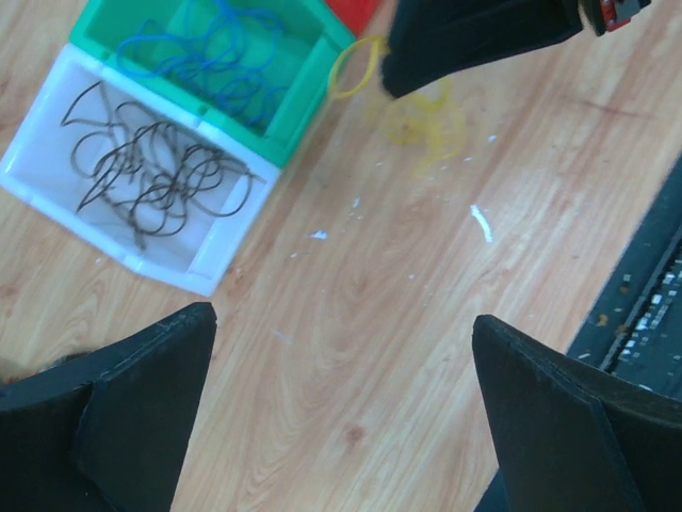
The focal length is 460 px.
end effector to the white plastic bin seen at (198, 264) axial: 14.8 centimeters
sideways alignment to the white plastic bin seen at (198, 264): 11.7 centimeters to the left
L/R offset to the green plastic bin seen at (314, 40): 2.9 centimeters to the left
